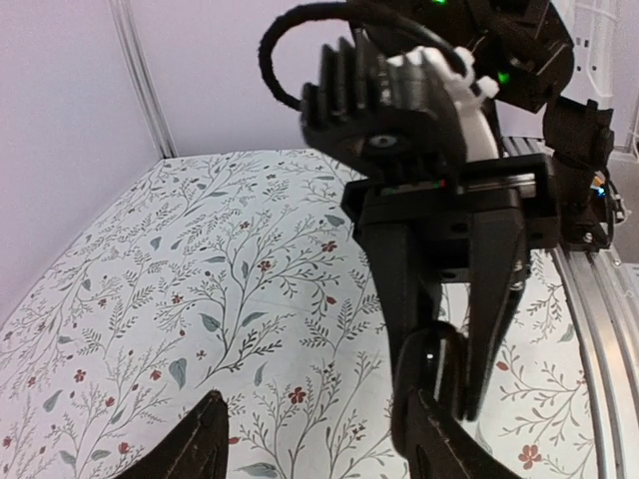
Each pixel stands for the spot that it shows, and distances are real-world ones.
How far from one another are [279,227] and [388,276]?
309 mm

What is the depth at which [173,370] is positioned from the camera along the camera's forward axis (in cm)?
28.0

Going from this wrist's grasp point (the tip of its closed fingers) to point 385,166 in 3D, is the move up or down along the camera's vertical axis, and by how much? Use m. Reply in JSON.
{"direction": "up", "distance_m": 0.074}

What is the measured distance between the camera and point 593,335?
0.754 ft

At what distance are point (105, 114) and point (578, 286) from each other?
2.640 ft

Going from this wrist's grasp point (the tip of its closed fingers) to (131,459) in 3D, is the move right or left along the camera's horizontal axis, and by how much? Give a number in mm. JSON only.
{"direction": "left", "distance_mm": 152}

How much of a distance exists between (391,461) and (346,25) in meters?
0.59

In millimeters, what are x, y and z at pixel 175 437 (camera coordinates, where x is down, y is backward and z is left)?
(47, -65, 33)

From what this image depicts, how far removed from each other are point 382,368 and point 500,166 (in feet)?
0.63

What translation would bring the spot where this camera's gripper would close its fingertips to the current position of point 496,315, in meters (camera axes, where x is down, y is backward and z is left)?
(-0.022, -0.016, -0.065)

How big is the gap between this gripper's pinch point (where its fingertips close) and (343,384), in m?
0.17

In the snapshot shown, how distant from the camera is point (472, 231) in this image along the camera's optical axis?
0.390 feet

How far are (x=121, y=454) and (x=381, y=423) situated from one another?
217 millimetres

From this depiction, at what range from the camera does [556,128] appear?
30.7 centimetres

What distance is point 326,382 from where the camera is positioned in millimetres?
255

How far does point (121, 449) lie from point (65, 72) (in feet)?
2.00

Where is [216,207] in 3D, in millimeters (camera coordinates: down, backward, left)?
(-41, -494, 150)

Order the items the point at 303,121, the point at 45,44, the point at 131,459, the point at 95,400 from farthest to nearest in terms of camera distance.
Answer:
the point at 45,44
the point at 95,400
the point at 131,459
the point at 303,121

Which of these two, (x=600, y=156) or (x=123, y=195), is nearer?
(x=600, y=156)

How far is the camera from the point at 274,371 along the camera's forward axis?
269mm

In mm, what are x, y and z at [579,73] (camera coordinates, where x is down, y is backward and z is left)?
(-170, -257, -277)

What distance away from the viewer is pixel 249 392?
0.26m

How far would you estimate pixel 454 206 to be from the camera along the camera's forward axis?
12.5 centimetres

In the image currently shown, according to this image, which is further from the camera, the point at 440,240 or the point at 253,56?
the point at 253,56

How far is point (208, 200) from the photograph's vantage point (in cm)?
51.4

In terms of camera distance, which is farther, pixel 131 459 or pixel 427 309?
pixel 131 459

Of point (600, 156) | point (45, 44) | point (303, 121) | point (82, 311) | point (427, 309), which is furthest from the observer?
point (45, 44)
